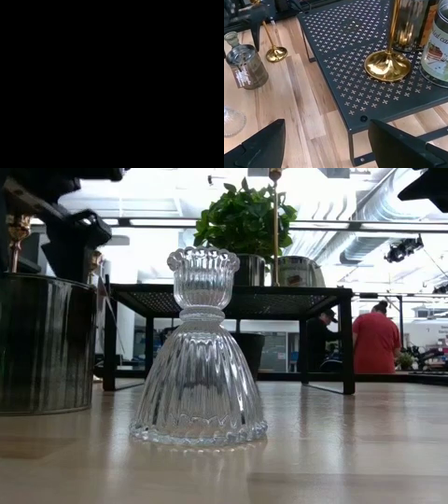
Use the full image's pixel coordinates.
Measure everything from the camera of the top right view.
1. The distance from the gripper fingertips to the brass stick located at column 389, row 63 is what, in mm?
approx 209 millimetres
